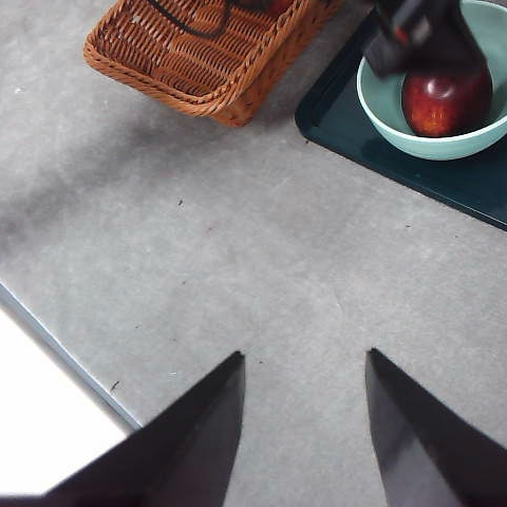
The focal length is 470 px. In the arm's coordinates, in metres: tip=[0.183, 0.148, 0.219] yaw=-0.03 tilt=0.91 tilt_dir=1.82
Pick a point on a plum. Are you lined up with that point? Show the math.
Plum: pixel (445, 100)
Going straight down, the gripper lands at: (408, 449)
Gap right in the picture ≈ 0.051 m
Gap up in the picture ≈ 0.207 m
Picture right, in the arm's axes = (cos(yaw), sin(yaw)) = (cos(-0.03), sin(-0.03)) = (1.000, -0.030)
Picture up, in the arm's axes = (-sin(yaw), cos(yaw)) = (0.030, 1.000)
Move = gap right × picture right + gap up × picture up = 0.051 × (1.000, -0.030) + 0.207 × (0.030, 1.000) = (0.057, 0.205) m
Target = tip + move = (0.183, 0.148) + (0.057, 0.205) = (0.240, 0.353) m
Length of the move = √(0.057² + 0.205²) = 0.213 m
Lined up (within 0.02 m)? 0.213 ≥ 0.02, so no
